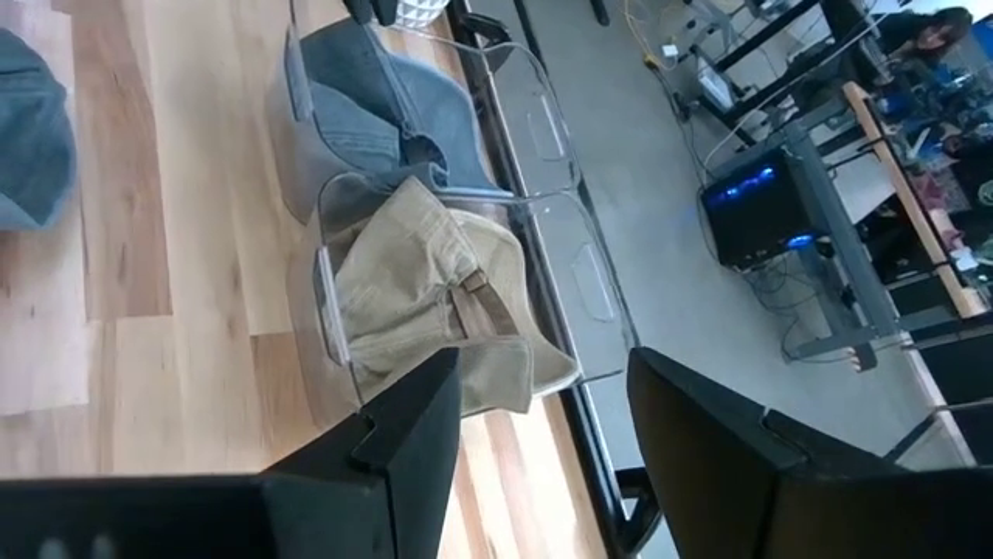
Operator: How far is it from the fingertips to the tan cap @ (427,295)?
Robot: About 28.9 cm
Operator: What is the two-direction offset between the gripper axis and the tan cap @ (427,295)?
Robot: 7.2 cm to the left; 9.0 cm down
